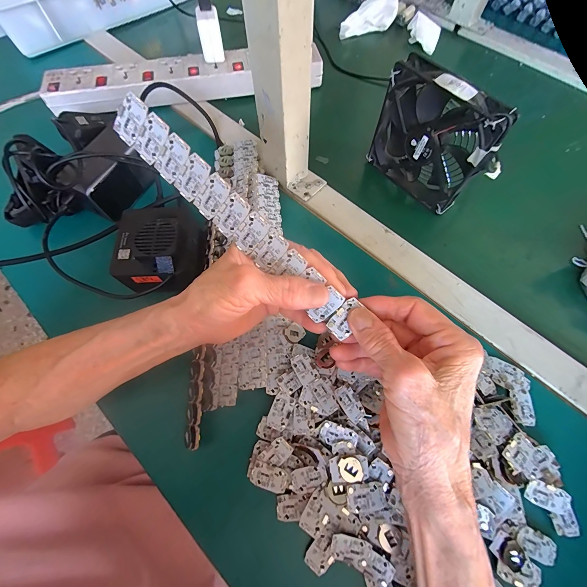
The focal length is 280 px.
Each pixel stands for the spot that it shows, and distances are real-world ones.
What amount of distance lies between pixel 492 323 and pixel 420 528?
20.4 centimetres

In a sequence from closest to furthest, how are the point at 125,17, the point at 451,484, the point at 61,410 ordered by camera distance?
1. the point at 451,484
2. the point at 61,410
3. the point at 125,17

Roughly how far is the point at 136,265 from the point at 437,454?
0.276m

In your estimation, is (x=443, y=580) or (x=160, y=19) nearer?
(x=443, y=580)

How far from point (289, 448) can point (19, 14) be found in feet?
2.326

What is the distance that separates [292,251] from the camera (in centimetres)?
19.2

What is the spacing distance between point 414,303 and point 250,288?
11.1cm

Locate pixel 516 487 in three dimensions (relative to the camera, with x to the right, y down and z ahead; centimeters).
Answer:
(17.6, 15.3, 22.2)

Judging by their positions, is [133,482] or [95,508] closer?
[95,508]

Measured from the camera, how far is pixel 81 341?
219mm

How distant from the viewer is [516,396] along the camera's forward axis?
0.251 metres

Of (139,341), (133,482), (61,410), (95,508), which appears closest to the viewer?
(139,341)

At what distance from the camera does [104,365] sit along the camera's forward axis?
0.725ft

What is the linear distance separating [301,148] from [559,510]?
400 mm

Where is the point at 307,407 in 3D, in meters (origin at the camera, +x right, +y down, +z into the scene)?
(0.012, 0.097, 0.239)

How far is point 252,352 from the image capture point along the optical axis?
25.5 cm

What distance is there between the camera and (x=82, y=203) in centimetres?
33.7

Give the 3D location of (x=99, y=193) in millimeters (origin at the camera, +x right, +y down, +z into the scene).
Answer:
(-278, -144, 401)

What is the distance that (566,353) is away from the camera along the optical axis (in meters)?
0.276

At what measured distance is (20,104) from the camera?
395 millimetres

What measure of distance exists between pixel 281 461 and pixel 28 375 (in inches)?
8.25

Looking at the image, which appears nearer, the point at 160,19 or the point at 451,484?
the point at 451,484

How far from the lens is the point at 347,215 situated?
334 millimetres
